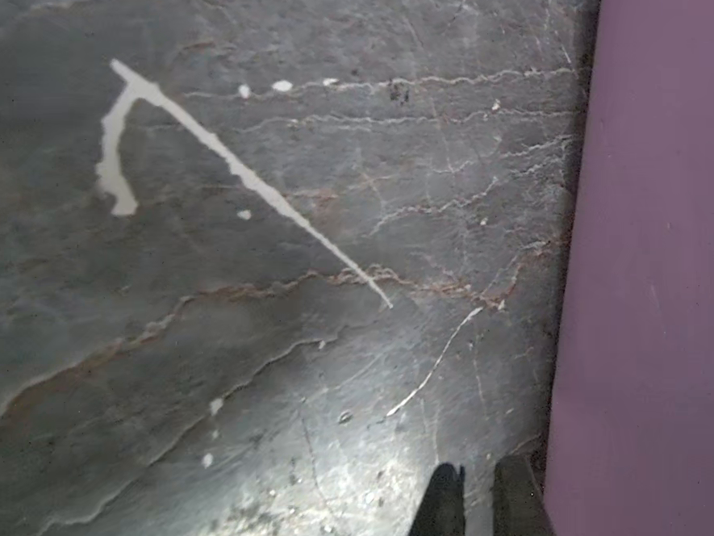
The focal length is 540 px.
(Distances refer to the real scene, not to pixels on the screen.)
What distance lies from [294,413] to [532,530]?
0.059m

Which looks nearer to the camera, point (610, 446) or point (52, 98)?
point (52, 98)

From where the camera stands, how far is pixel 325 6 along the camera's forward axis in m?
0.113

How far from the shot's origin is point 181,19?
4.17 inches

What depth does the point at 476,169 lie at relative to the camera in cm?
13.1

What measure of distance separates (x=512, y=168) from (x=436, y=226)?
0.086ft

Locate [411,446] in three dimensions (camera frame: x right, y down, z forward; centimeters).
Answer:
(1.4, 3.9, 13.6)

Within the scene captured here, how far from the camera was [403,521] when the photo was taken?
138 mm

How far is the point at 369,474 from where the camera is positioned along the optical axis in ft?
0.436

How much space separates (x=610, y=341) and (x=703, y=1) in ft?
0.250

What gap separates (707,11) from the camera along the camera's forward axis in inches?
3.81

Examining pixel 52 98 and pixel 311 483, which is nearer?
pixel 52 98

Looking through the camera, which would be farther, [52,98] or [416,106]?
[416,106]

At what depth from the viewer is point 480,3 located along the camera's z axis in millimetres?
125

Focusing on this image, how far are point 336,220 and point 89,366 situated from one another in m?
0.049

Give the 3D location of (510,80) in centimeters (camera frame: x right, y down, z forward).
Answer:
(3.9, -4.5, 13.0)

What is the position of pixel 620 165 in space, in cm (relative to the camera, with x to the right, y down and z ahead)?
(6.5, -2.3, 12.1)

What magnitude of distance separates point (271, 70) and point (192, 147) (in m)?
0.021

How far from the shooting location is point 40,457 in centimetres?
11.1

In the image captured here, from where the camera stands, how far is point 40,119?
0.102 meters

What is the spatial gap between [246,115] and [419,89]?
0.038m
